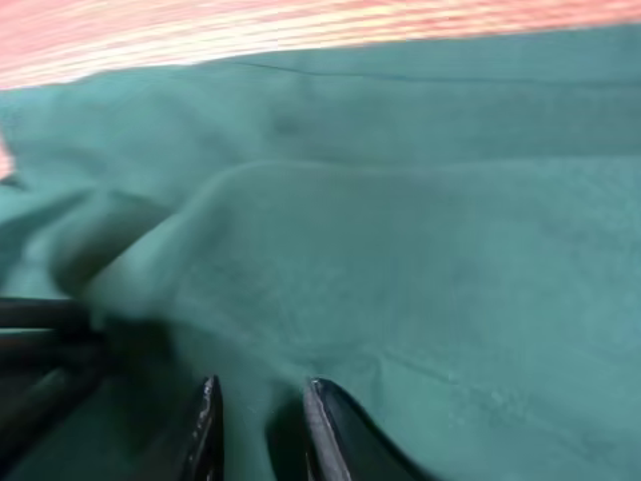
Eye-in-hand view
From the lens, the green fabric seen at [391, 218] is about 11.9cm away.
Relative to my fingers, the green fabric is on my right.
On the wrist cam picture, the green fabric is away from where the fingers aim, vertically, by 2.7cm up.
